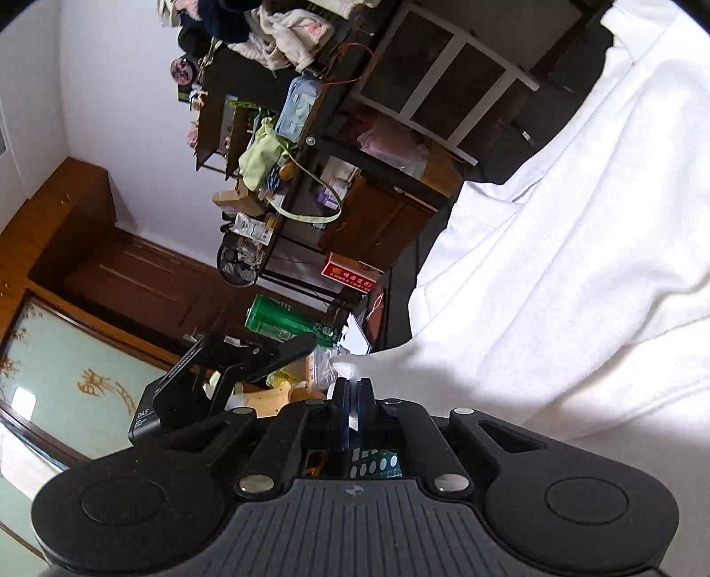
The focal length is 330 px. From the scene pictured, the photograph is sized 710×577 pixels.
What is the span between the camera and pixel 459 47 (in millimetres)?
793

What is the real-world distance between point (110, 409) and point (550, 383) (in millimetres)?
1802

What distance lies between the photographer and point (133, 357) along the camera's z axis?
1463mm

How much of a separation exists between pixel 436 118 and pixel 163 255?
2167 mm

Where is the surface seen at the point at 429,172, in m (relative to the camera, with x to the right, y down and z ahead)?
(0.252, -0.477, 1.062)

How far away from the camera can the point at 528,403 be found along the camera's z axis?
0.138 m

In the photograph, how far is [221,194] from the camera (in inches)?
54.75

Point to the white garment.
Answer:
[577,275]

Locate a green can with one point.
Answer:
(284, 322)

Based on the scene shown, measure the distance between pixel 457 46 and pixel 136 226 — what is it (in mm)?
2534

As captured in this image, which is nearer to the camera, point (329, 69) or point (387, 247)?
point (329, 69)

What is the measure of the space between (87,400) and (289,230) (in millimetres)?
1544

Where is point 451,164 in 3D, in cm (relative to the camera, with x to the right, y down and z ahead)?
(36.1, -55.6, 115.0)

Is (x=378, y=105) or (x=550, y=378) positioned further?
(x=378, y=105)

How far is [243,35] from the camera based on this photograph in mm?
583

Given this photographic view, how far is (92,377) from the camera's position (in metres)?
1.287

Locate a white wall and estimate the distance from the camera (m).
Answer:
(120, 102), 1.229 m

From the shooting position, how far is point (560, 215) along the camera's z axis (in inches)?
6.14

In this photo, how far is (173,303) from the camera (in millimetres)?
2023

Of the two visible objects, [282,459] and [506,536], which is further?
[282,459]

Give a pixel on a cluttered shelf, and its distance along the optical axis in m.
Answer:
[275, 147], 1.078 m
